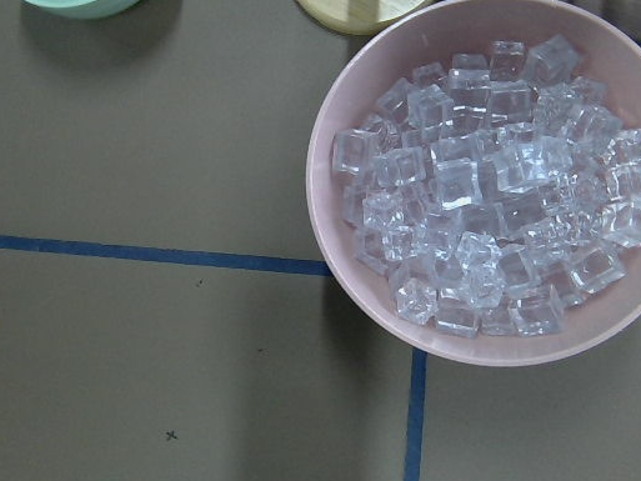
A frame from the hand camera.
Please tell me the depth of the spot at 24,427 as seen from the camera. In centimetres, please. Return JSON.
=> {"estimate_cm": 42.1}
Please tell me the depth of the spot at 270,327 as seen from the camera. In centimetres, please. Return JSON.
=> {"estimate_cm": 40.7}
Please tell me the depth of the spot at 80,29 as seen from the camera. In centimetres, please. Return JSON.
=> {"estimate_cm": 46.0}
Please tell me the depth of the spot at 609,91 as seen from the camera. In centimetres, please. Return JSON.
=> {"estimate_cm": 33.1}
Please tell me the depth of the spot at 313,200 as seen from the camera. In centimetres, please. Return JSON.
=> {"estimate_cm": 31.9}
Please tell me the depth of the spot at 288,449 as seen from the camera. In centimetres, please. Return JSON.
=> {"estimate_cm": 39.4}
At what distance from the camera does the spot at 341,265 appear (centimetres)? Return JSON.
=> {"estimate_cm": 32.5}
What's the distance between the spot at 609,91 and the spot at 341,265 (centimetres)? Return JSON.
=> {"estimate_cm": 18.5}
